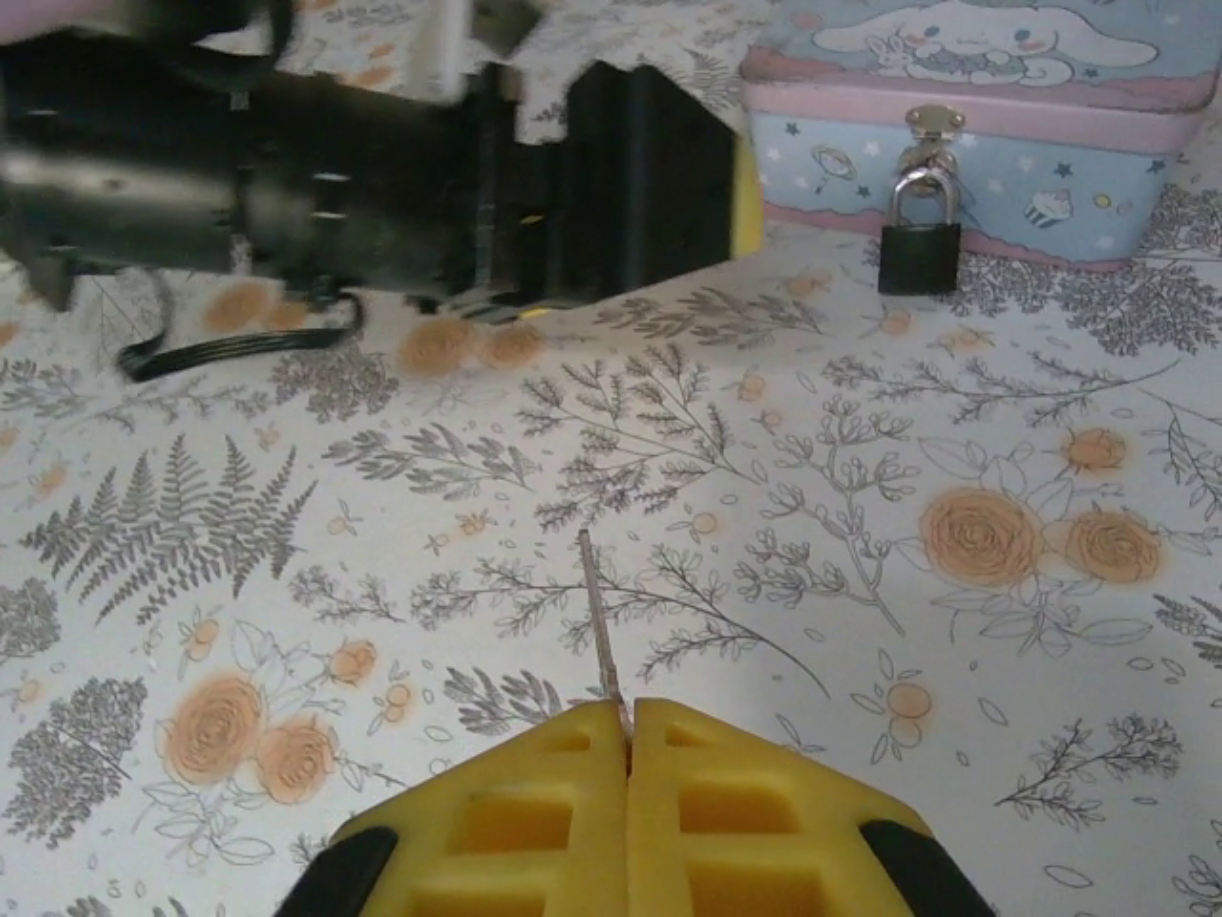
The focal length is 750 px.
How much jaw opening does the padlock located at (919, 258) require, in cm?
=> 3.1
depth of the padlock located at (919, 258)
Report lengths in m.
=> 0.316
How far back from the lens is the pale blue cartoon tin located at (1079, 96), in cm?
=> 26.6
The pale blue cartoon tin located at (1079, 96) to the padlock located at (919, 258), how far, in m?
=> 0.078
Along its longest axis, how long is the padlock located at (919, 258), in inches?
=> 2.0
